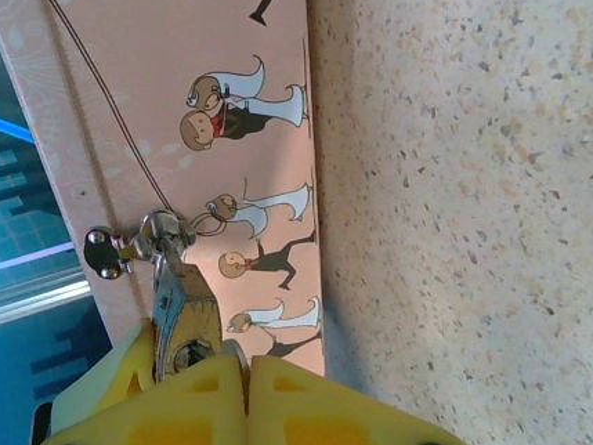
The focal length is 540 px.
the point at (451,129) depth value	150 millimetres
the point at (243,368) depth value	88 millimetres
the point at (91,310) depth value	896 millimetres
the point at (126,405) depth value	74 millimetres
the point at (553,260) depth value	131 millimetres
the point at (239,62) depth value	172 millimetres
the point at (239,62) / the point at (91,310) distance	820 millimetres
